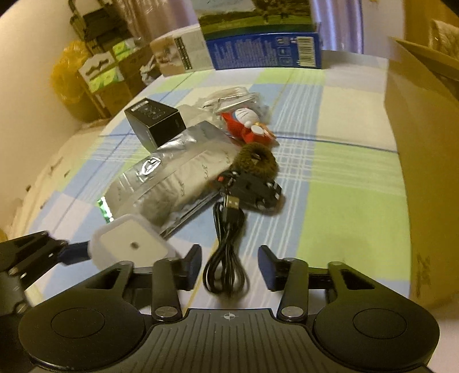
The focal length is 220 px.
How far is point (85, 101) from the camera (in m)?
1.21
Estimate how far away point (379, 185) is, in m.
0.20
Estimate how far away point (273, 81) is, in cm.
39.2
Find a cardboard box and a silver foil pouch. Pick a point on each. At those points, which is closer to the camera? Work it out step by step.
Cardboard box: at (180, 51), depth ≈ 49.0 cm
Silver foil pouch: at (166, 187), depth ≈ 21.0 cm
Compare the depths: 21.0 < 49.0
Answer: silver foil pouch
